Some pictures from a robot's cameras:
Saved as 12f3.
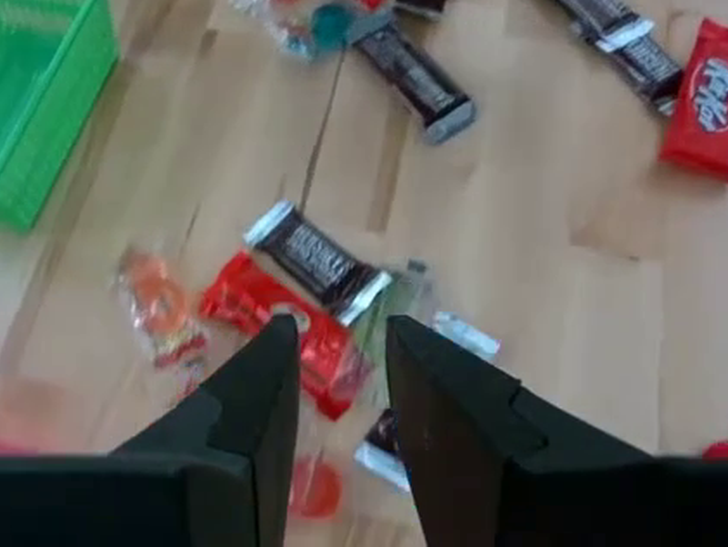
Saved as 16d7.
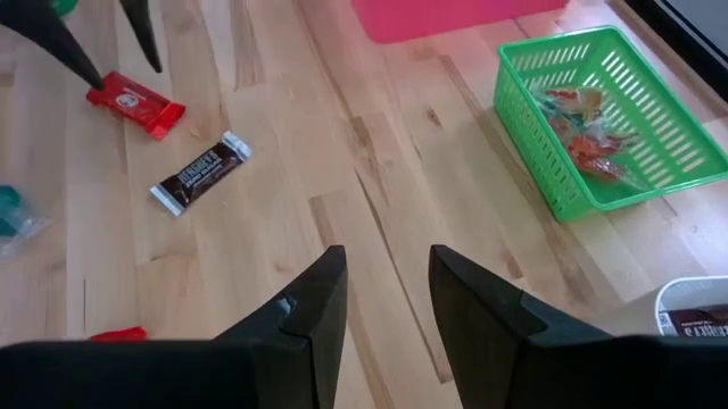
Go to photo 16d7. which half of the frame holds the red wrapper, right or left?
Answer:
Left.
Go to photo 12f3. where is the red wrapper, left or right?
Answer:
Right.
